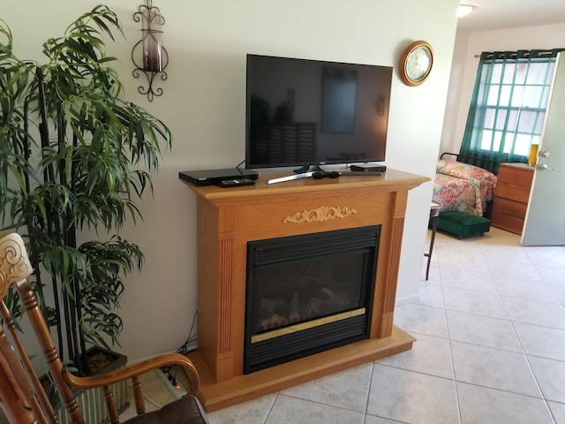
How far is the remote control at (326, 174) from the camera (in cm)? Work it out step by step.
Edge pixels: (311, 175), (340, 174)
Physical size parallel to the image plane ~ 14.8 cm
Size in pixels = sqrt((340 - 311)**2 + (175 - 174)**2) = 29 px
Focal length ~ 410 px
Distance = focal length * physical size / size in pixels = 410 * 14.8 / 29 = 209.2 cm
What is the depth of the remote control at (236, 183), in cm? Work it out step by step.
Edge pixels: (217, 184), (255, 181)
Physical size parallel to the image plane ~ 16.5 cm
Size in pixels = sqrt((255 - 217)**2 + (184 - 181)**2) = 38 px
Distance = focal length * physical size / size in pixels = 410 * 16.5 / 38 = 178.0 cm
